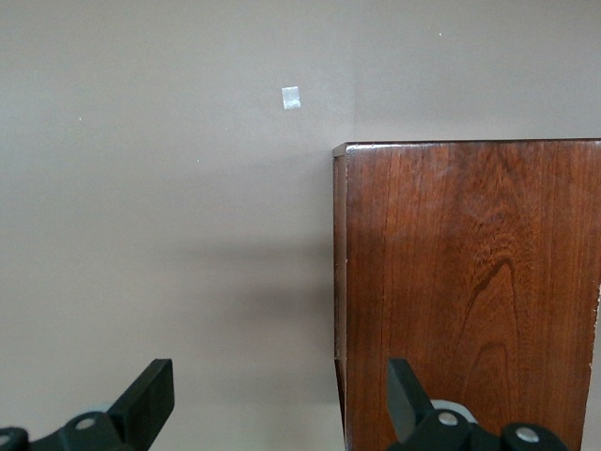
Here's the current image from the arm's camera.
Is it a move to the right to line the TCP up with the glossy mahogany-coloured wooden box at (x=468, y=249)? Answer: Yes
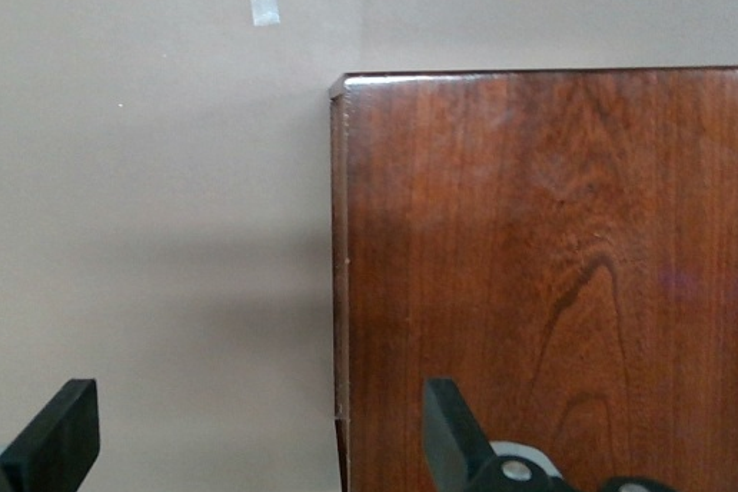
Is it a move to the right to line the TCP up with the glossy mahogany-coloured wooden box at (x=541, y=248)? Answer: Yes
